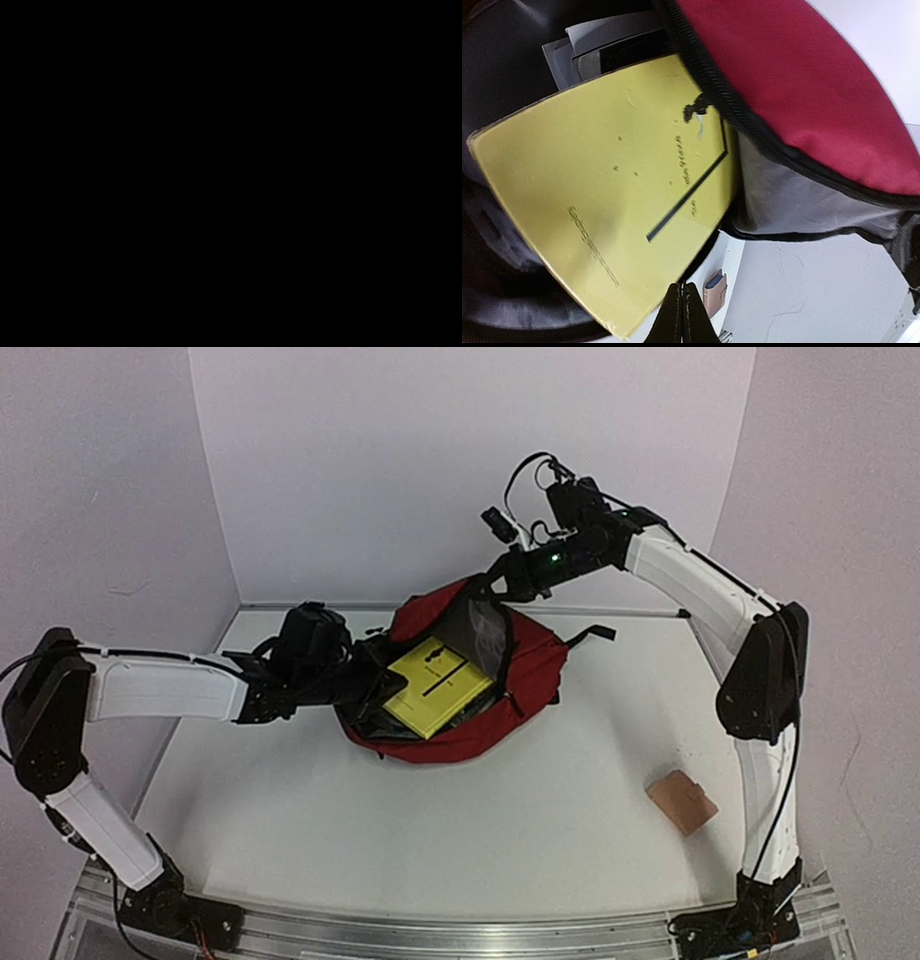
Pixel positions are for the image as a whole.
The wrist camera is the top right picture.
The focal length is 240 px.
To center the grey-white book at x=606, y=43 on the gripper's axis, what sideways and vertical motion is required? (Unit: inches) Count right and down as positive.
=> -2, -4
What about the yellow book at x=620, y=194, within 1 inch of the jaw tips?
=> no
remaining TCP advance to the grey-white book at x=606, y=43? (Unit: inches)
=> 4
